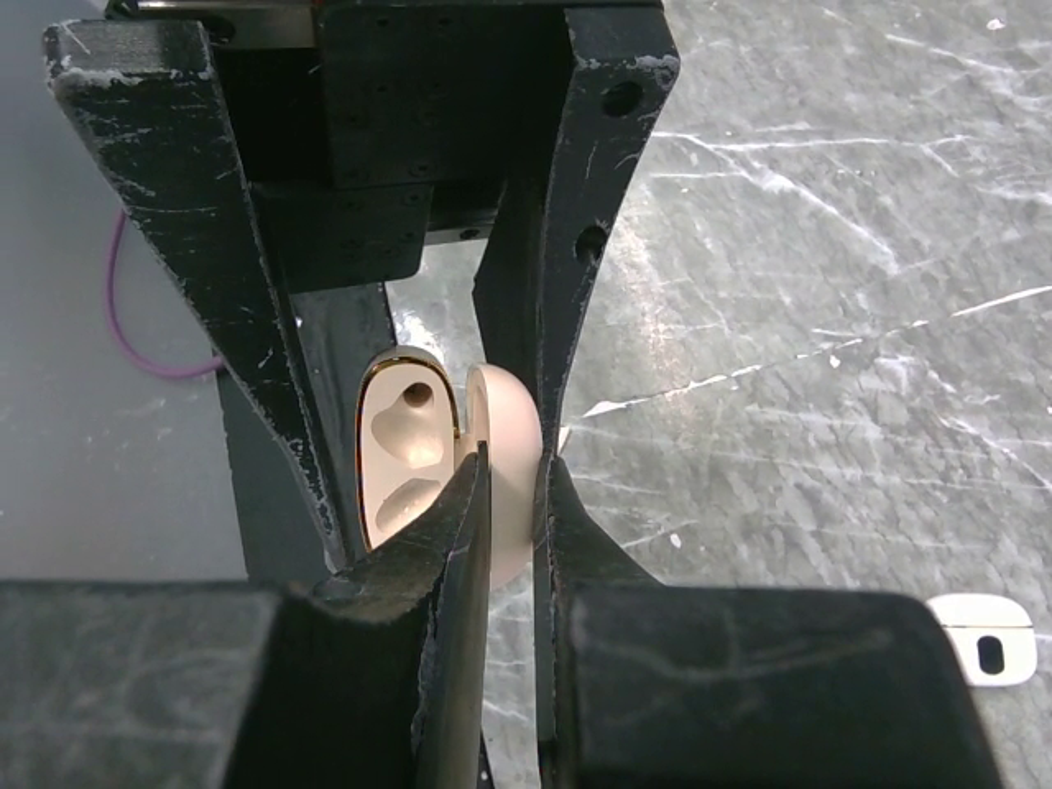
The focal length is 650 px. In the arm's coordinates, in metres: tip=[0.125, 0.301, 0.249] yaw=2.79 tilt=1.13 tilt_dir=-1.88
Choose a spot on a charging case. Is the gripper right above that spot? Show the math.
Charging case: at (415, 444)
Spot straight below the gripper: (575, 522)
Offset right in the image ≈ -0.022 m
Offset up in the image ≈ 0.006 m
Image right, in the arm's axes = (cos(yaw), sin(yaw)) = (cos(2.79), sin(2.79)) = (-0.939, 0.344)
Image up, in the arm's axes = (-sin(yaw), cos(yaw)) = (-0.344, -0.939)
Move = offset right × image right + offset up × image up = -0.022 × (-0.939, 0.344) + 0.006 × (-0.344, -0.939) = (0.019, -0.013) m
Target = tip + move = (0.125, 0.301) + (0.019, -0.013) = (0.144, 0.288) m
Distance to move = √(0.019² + (-0.013)²) = 0.023 m
Lined up (within 0.02 m)? 0.023 ≥ 0.02, so no
